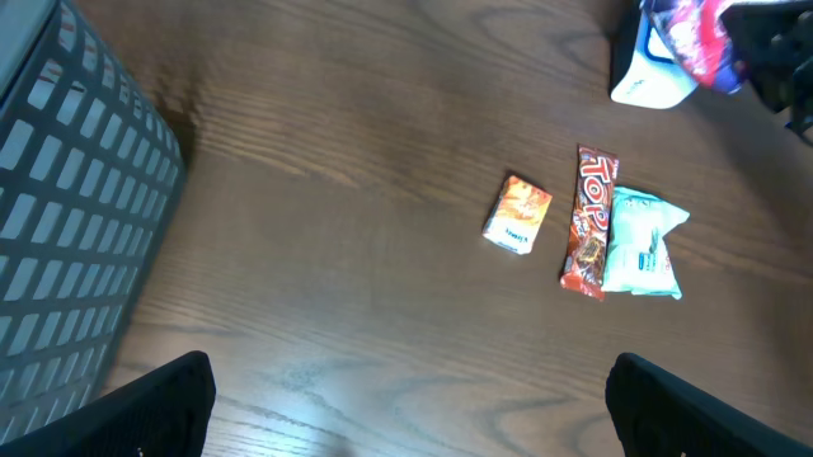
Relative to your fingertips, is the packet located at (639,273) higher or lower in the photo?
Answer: higher
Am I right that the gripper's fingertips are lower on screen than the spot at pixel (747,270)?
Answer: yes
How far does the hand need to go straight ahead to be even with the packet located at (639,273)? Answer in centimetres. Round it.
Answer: 31
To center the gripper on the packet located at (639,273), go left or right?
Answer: right
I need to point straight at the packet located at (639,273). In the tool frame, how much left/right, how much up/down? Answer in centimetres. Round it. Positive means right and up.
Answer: [25, -17]
